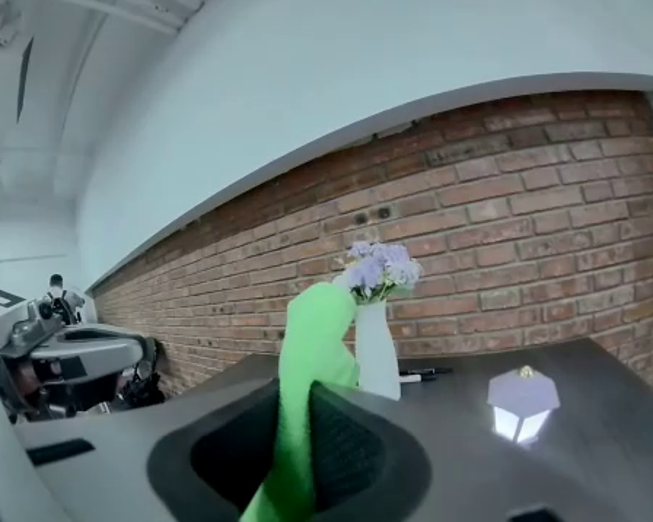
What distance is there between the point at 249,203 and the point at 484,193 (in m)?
0.803

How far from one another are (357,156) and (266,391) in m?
0.707

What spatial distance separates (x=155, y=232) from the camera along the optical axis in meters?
0.966

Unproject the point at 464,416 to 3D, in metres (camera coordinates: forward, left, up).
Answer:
(0.336, -0.272, -0.287)

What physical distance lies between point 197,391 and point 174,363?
99.1 cm

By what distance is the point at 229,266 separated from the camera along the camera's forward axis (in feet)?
3.014

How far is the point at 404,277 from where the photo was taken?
0.369 meters

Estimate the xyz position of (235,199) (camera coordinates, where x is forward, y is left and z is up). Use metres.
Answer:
(0.880, 0.386, 0.273)

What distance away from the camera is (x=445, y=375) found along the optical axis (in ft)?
1.606

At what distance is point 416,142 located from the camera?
59.2 cm

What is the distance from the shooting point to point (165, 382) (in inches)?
53.42

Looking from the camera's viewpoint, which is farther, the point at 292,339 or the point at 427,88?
the point at 427,88

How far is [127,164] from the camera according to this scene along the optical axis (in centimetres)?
113.5

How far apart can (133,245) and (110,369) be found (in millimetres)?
1502

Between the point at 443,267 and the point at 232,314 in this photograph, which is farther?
the point at 232,314

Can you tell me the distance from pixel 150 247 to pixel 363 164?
4.846 ft

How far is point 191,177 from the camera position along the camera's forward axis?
801 mm

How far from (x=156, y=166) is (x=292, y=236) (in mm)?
909

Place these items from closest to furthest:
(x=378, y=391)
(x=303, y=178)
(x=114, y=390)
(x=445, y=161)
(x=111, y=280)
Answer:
(x=114, y=390)
(x=378, y=391)
(x=445, y=161)
(x=303, y=178)
(x=111, y=280)

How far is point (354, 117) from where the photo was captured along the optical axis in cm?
51.8

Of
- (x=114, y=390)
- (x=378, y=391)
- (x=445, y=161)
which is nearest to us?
(x=114, y=390)

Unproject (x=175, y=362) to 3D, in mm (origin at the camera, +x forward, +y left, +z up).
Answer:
(1224, 1041, -710)

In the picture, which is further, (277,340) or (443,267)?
(277,340)
